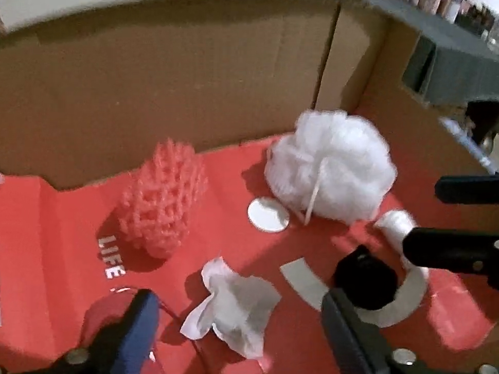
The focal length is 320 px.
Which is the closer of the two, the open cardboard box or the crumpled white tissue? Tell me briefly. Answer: The crumpled white tissue.
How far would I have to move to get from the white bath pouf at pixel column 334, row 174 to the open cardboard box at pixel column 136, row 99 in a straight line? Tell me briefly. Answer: I get 146 mm.
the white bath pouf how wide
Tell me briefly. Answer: Looks like 86 mm.
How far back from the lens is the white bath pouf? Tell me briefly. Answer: Roughly 207 mm.
